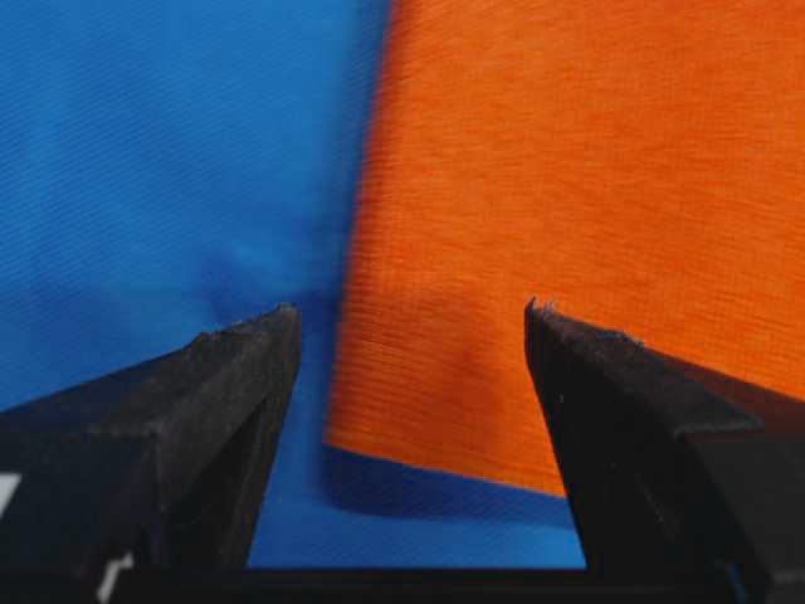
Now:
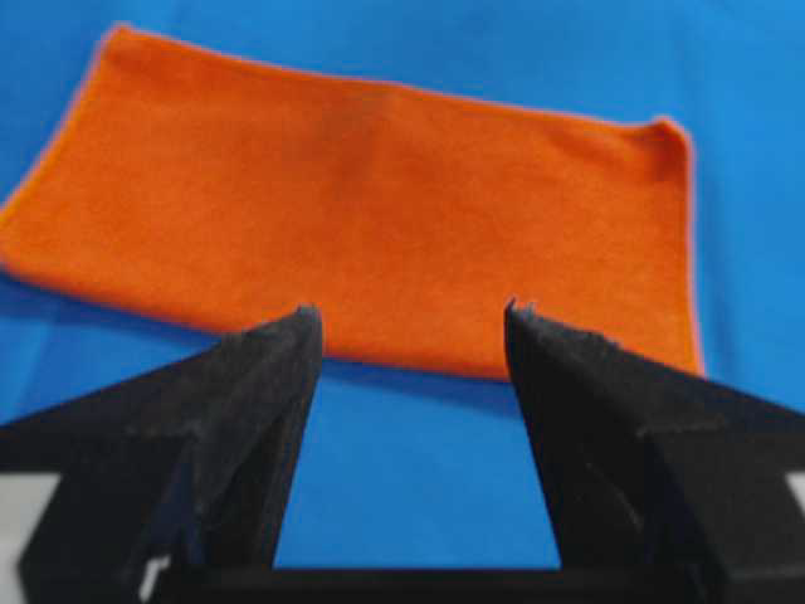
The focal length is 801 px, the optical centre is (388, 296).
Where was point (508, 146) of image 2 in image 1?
out of view
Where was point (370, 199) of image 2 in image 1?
out of view
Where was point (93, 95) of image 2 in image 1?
out of view
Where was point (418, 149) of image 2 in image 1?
out of view
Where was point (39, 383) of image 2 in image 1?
out of view
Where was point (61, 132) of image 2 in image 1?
out of view
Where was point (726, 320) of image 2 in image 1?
out of view
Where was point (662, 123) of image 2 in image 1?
out of view
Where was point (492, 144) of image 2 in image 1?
out of view
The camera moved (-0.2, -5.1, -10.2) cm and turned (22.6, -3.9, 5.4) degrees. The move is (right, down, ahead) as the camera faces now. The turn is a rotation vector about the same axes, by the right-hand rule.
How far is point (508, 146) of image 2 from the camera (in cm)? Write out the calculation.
In image 1: out of view, so can't triangulate
Estimated depth ≈ 38.8 cm
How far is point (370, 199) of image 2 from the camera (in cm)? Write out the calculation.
In image 1: out of view, so can't triangulate
Estimated depth ≈ 37.1 cm
